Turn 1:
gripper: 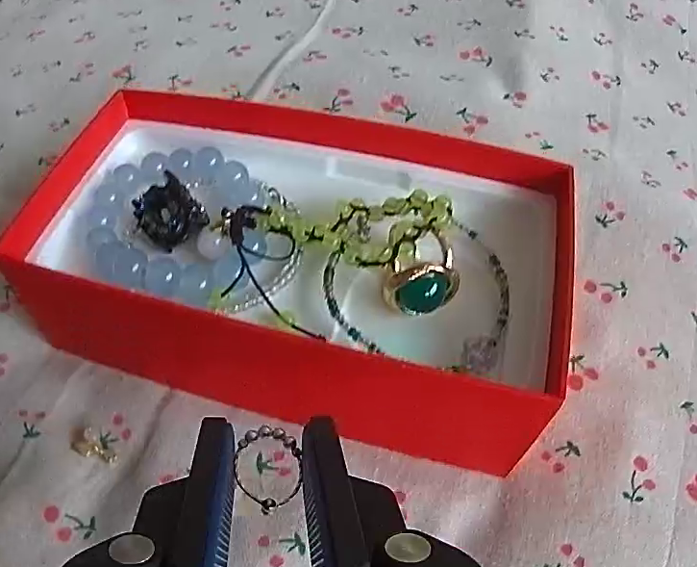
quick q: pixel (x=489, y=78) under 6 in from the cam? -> No
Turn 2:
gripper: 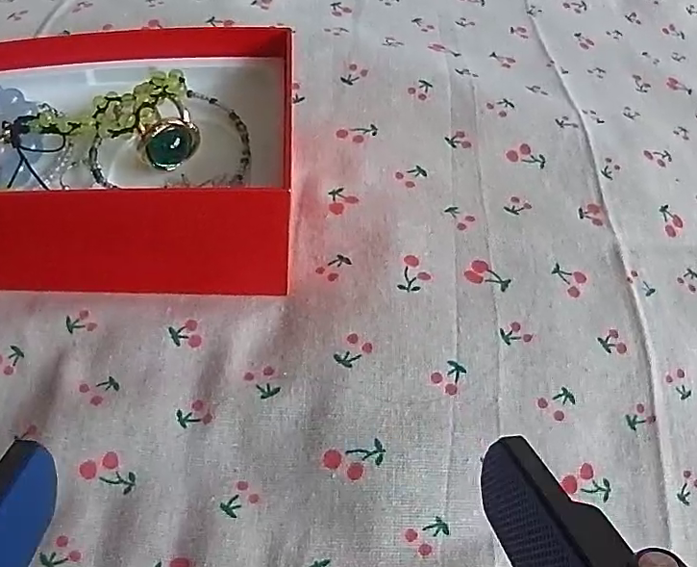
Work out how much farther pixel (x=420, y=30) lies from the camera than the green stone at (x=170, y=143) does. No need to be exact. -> 5 in
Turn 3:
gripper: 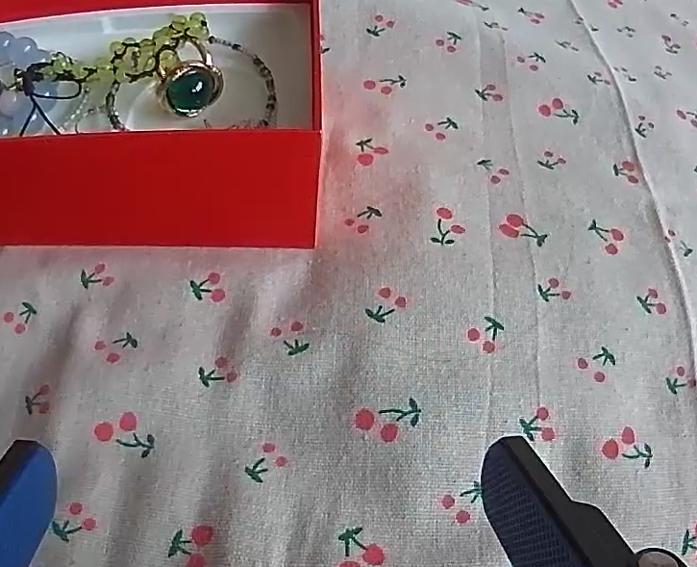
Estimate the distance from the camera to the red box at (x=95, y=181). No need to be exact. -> 7 in
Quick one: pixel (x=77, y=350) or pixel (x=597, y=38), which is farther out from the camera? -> Pixel (x=597, y=38)
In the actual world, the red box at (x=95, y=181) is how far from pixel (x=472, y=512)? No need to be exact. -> 6 in
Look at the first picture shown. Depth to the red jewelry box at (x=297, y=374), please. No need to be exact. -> 6 in
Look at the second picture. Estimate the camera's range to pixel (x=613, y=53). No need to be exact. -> 13 in
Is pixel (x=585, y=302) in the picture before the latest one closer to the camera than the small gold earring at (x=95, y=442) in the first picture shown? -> No
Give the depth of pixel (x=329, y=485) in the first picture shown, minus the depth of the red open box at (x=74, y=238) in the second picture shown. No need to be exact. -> -3 in
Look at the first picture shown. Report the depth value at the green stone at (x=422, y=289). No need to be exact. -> 7 in
